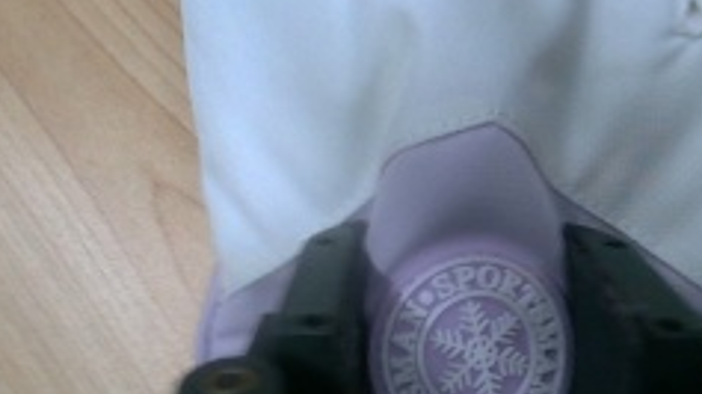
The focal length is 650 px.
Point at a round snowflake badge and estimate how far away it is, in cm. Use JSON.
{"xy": [472, 374], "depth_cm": 8.7}
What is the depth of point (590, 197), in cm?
11.3
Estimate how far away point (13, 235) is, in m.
0.132
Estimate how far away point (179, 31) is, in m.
0.139
